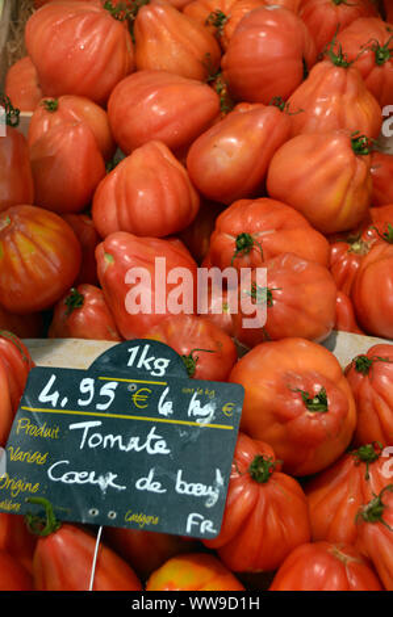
[request] Quick question, how long is the red tomato located at (260, 512)?
[reply] About 9.0 cm.
[request] What's the minimum gripper opening that fits around the tomato calyx located at (40, 521)?
[reply] About 2.7 cm.
[request] Could you estimate how far the tomato calyx located at (40, 521) is from the camera?
[reply] About 64.0 cm.
